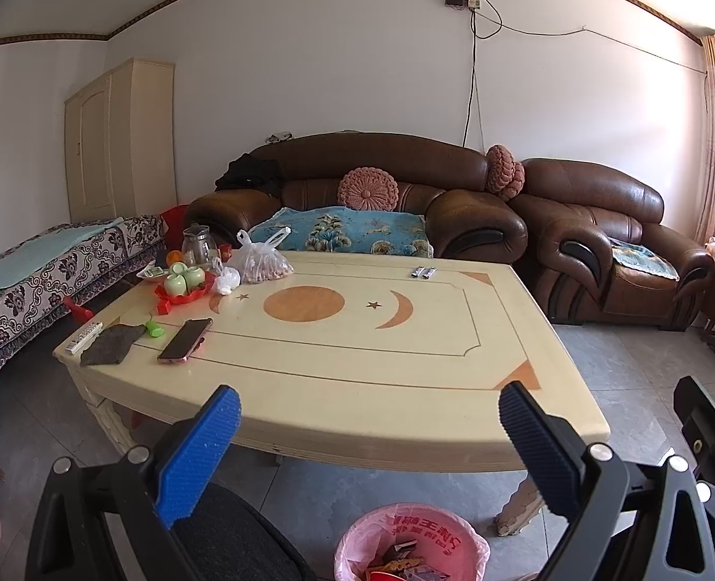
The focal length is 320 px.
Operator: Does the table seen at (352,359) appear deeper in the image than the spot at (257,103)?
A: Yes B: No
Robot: B
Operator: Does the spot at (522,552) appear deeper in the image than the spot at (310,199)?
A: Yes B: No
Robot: B
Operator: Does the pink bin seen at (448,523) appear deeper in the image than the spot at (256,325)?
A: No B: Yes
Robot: A
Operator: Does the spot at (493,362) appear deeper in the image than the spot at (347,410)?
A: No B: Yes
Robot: B
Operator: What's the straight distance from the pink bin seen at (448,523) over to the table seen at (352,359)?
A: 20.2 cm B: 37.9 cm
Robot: B
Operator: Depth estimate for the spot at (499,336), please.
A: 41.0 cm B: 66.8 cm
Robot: B
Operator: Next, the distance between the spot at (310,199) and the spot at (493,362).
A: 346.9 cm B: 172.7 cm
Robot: B
